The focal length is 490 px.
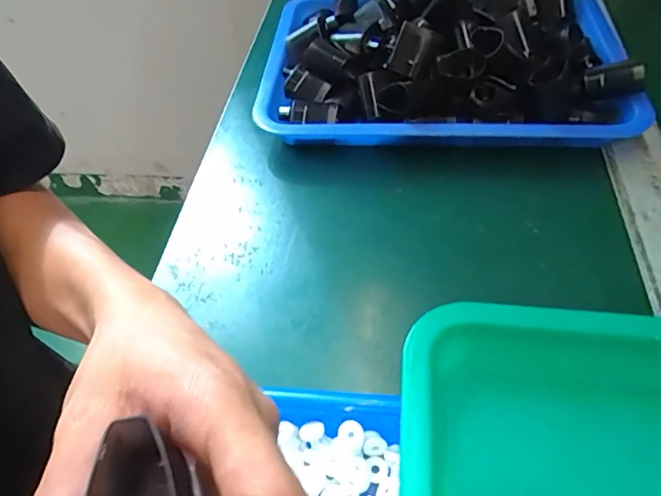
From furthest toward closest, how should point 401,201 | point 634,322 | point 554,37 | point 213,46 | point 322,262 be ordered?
point 213,46 > point 554,37 > point 401,201 > point 322,262 > point 634,322

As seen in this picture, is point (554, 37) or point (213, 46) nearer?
point (554, 37)

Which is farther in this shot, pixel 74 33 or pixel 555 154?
pixel 74 33

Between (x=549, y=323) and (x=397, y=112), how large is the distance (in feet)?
0.749

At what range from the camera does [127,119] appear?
55.34 inches

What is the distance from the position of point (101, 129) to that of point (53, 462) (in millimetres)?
1451

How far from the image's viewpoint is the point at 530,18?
1.749 ft

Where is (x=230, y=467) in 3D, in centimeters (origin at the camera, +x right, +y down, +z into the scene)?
(-2.8, 6.0, 13.1)

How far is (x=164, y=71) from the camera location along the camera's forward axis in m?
1.339

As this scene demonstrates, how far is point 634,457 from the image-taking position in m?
0.247

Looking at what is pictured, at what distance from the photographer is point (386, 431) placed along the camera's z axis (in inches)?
10.54

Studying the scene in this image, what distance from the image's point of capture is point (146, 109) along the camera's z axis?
54.80 inches

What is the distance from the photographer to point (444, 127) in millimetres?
413

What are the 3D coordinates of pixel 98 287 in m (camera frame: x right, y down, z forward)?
(-0.105, 0.018, 0.215)

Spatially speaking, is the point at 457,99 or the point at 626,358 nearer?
the point at 626,358

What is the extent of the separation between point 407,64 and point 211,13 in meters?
0.945

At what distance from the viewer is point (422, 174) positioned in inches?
16.76

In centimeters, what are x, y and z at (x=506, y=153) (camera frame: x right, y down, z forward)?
(15.1, -8.1, 43.5)

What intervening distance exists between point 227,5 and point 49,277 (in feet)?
3.638

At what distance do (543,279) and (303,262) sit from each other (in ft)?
0.572

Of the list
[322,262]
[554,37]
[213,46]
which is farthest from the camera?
[213,46]

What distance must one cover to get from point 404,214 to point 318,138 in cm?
10.4

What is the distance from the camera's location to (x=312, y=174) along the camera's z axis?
43.3 cm
